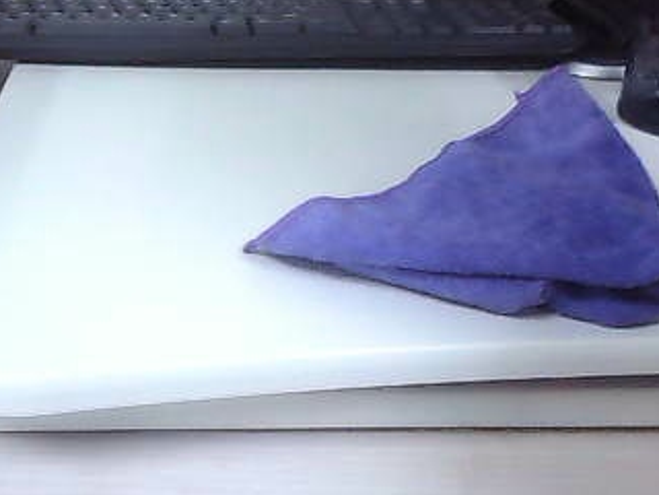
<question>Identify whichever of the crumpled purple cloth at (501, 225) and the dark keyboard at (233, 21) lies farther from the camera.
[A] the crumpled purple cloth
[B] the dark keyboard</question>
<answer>[B] the dark keyboard</answer>
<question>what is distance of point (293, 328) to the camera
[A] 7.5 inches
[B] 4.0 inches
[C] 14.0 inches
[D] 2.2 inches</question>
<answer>[C] 14.0 inches</answer>
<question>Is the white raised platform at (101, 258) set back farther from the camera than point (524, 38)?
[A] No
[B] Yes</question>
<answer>[A] No</answer>
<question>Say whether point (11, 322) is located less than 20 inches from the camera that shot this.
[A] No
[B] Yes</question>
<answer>[B] Yes</answer>
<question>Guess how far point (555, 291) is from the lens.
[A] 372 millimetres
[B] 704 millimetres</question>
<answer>[A] 372 millimetres</answer>
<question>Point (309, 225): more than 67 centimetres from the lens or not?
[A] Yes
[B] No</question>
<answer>[B] No</answer>
